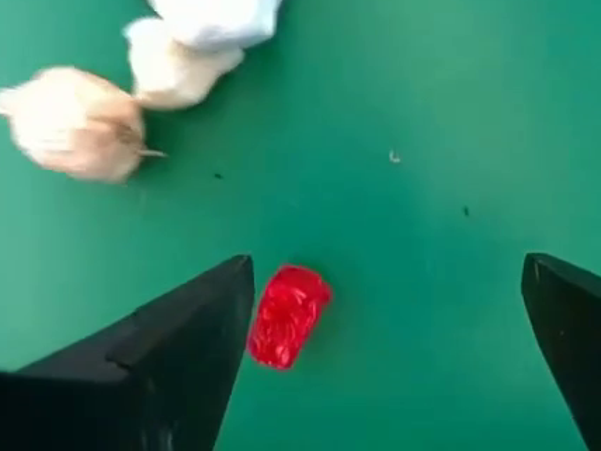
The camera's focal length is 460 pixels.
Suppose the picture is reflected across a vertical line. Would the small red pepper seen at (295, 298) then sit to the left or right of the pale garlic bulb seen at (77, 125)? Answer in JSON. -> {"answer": "left"}
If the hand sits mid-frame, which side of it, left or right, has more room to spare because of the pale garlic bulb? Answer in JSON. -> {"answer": "right"}
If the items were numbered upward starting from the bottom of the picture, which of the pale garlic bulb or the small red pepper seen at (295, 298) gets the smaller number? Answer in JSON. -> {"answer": "the small red pepper"}
